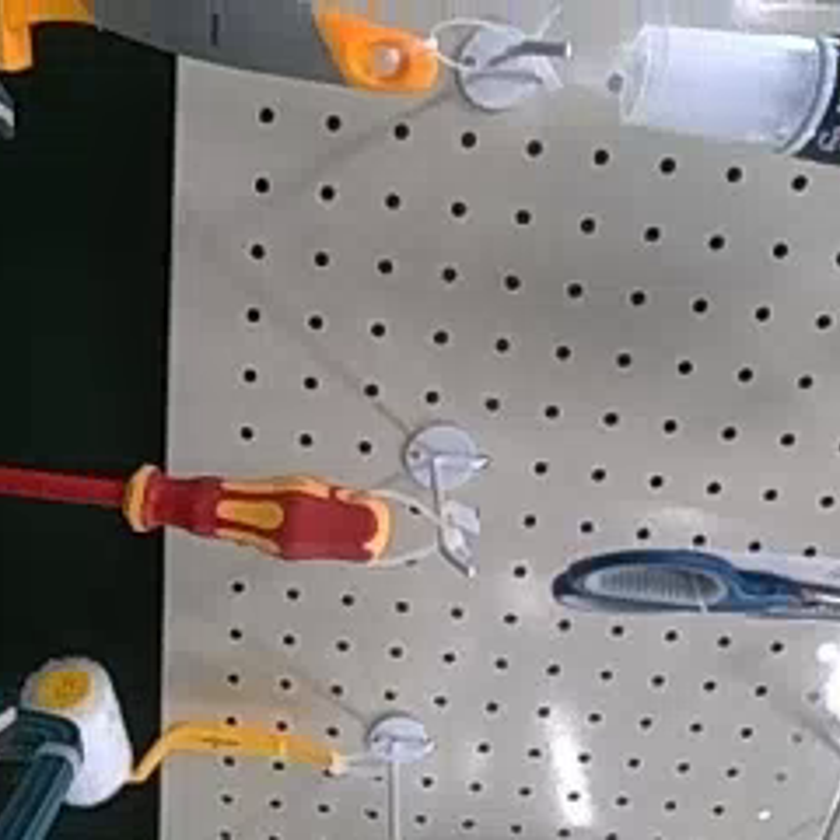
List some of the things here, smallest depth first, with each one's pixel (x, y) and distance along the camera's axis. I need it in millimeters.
- white pegboard hook: [502, 68]; 313 mm
- white pegboard hook: [439, 460]; 368 mm
- white paint roller: [78, 691]; 381 mm
- white pegboard hook: [397, 740]; 427 mm

